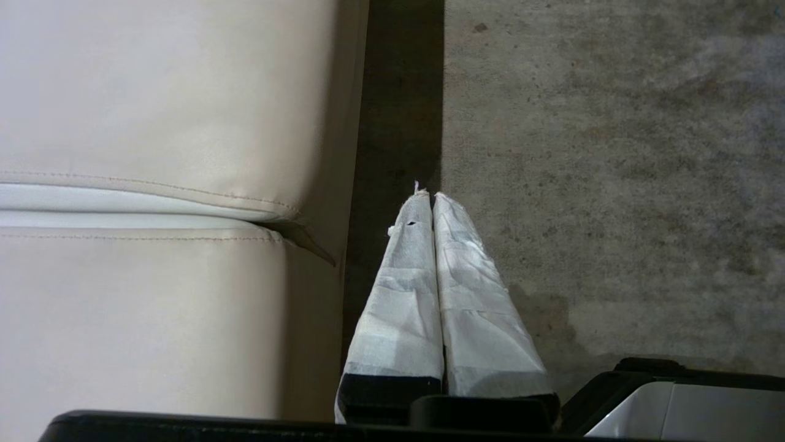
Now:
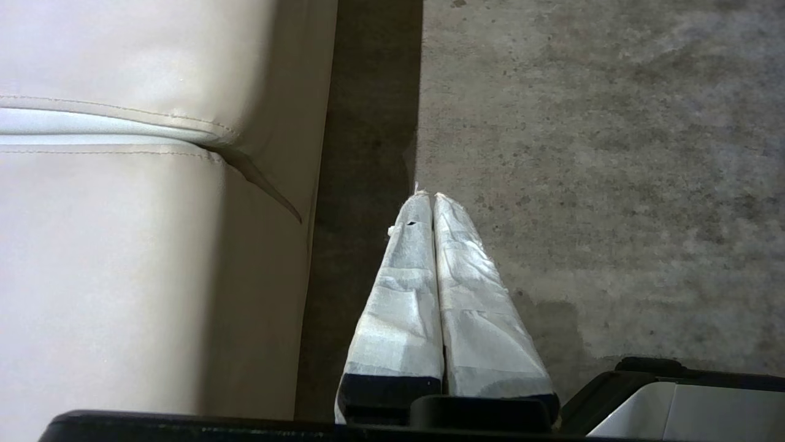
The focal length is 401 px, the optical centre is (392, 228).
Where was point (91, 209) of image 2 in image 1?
[153, 301]
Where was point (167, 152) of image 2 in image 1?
[229, 238]
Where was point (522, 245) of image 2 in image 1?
[550, 277]
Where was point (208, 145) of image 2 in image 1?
[265, 222]
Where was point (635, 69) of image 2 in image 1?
[659, 96]
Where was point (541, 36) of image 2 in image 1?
[565, 62]
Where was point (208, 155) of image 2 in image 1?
[269, 235]
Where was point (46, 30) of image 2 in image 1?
[101, 105]
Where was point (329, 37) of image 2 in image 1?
[359, 75]
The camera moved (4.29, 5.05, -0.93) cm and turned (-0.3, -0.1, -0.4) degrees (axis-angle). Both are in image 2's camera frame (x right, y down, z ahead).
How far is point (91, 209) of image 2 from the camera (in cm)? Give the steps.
In image 1: (153, 301)
Lens distortion: small
With the camera's turn undone = (153, 301) rotated by (0.3, 0.1, 0.4) degrees = (154, 297)
Shift in y = 297 - 209 = 88 px
Pixels from centre = 297 - 228 = 69 px
Depth = (focal length · move down - pixels from centre · move ahead) / shift = (401 · 5.05 - 69 · (-0.93)) / 88 = (2025.05 - (-64.17)) / 88 = 2089.22 / 88 = 23.7 cm
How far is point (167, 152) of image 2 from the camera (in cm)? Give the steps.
In image 1: (229, 238)
Lens distortion: small
With the camera's turn undone = (229, 238) rotated by (0.3, 0.1, 0.4) degrees = (230, 235)
Shift in y = 235 - 152 = 83 px
Pixels from centre = 235 - 228 = 7 px
Depth = (focal length · move down - pixels from centre · move ahead) / shift = (401 · 5.05 - 7 · (-0.93)) / 83 = (2025.05 - (-6.51)) / 83 = 2031.56 / 83 = 24.5 cm
